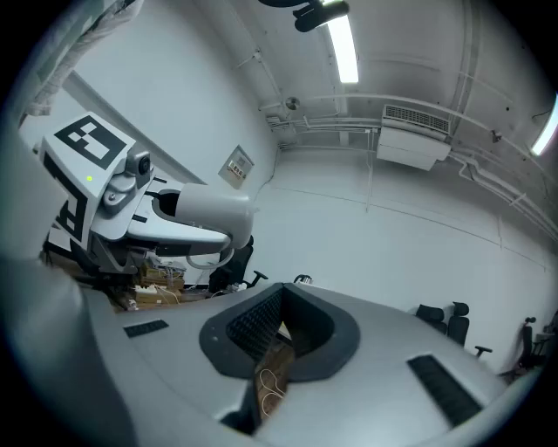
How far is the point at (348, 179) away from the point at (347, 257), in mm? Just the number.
1165
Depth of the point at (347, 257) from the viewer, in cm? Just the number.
147.7
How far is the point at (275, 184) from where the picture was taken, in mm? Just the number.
2406
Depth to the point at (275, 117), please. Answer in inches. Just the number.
77.9
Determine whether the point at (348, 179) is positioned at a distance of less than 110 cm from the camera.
no
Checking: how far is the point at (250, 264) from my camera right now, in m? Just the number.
1.980
